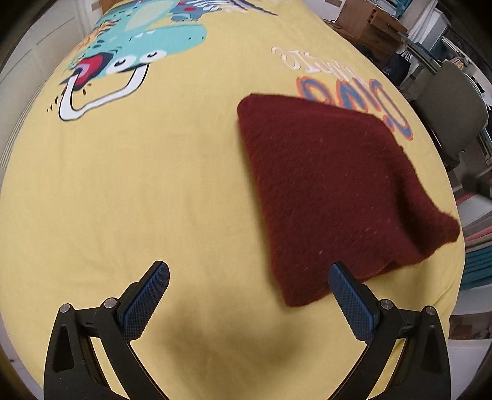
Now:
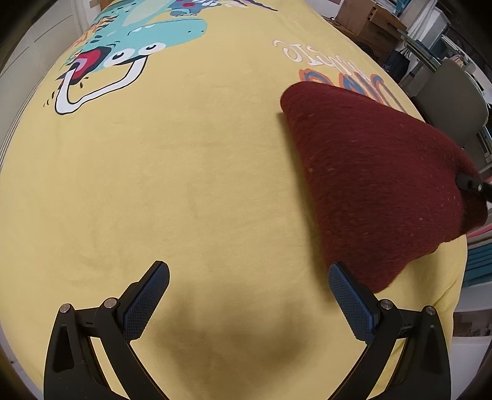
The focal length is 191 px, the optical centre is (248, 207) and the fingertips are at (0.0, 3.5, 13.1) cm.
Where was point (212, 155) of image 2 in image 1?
[208, 165]
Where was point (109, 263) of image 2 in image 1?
[112, 266]
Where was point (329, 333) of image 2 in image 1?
[325, 335]
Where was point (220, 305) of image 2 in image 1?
[217, 306]
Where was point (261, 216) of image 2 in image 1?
[253, 224]
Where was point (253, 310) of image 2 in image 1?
[249, 313]
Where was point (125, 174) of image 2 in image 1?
[127, 181]
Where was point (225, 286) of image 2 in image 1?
[221, 290]
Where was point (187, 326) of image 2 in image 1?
[185, 327]
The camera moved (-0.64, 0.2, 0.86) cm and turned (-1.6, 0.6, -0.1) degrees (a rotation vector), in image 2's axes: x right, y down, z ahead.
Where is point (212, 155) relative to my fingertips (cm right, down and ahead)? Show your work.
In image 1: (208, 165)
Lens distortion: small
With the camera's turn undone = (208, 165) rotated by (1.6, -0.6, 0.1) degrees = (206, 159)
Disparity in x = 206 - 212 = -6 px, too small to triangulate
Depth ≈ 18.9 cm
Right of the camera ≈ -3.7 cm
Down from the camera ≈ -5.4 cm
From the fingertips = (right, down, depth) - fingertips = (-3.7, -5.4, 18.9) - (0.0, 3.5, 13.1) = (-3.7, -8.9, 5.8) cm
Between the fingers? no
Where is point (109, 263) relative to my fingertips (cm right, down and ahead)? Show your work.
In image 1: (112, 266)
Lens distortion: too large to triangulate
Depth ≈ 14.6 cm
Right of the camera ≈ -13.7 cm
Down from the camera ≈ 5.6 cm
From the fingertips = (right, down, depth) - fingertips = (-13.7, 5.6, 14.6) - (0.0, 3.5, 13.1) = (-13.7, 2.1, 1.5) cm
Between the fingers? no
